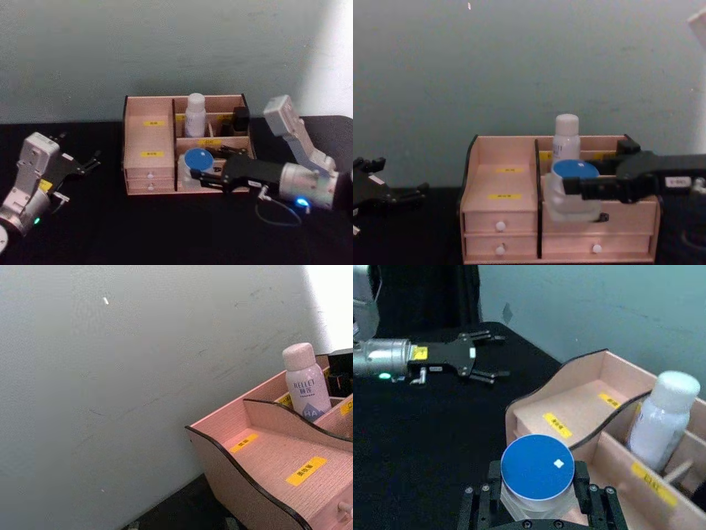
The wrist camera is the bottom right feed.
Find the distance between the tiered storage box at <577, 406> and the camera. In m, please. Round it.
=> approx. 0.36 metres
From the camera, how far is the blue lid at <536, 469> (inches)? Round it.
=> approx. 6 inches
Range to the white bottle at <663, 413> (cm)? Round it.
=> approx. 22 centimetres
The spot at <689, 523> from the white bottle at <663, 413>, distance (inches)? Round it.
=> approx. 4 inches
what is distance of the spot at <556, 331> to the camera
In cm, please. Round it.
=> approx. 62 centimetres
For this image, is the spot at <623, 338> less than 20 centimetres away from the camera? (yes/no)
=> no
